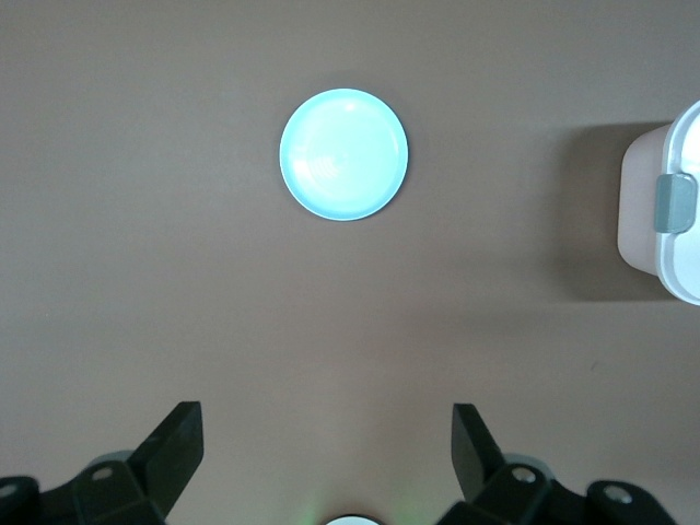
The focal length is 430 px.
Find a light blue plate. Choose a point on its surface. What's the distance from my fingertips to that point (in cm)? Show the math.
Where the fingertips would meet: at (326, 427), depth: about 16.4 cm
Light blue plate: at (343, 147), depth: about 61.7 cm
Ahead = object depth - fingertip depth = 61.7 - 16.4 = 45.3 cm
Right of the fingertips: about -0.4 cm
Down from the fingertips: about -23.7 cm
Straight-line distance = sqrt(ahead^2 + right^2 + down^2) = sqrt(45.3^2 + (-0.4)^2 + (-23.7)^2) = 51.1 cm
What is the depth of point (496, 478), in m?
0.108
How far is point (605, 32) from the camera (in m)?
0.582
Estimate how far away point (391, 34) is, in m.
0.598
